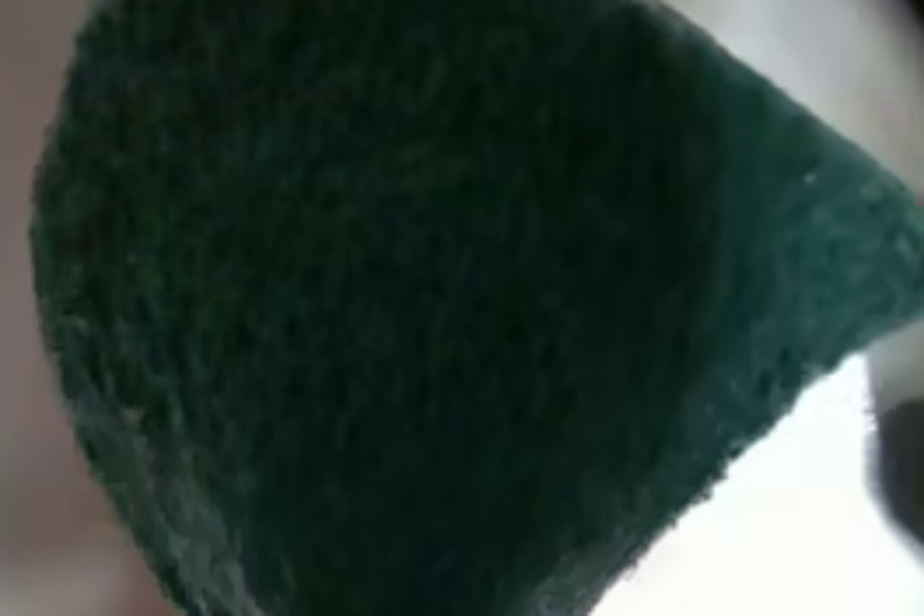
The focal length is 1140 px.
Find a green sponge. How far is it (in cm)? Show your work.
Pixel: (467, 253)
Edge pixels: (67, 87), (616, 575)
Size in pixels = sqrt((616 - 67)^2 + (575 - 87)^2) = 735 px
Actual size ≈ 5.2 cm
Depth = focal length * actual size / size in pixels = 1140 * 5.2 / 735 = 8.1 cm
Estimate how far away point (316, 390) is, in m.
0.075
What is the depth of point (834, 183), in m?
0.078
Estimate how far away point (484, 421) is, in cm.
7.5
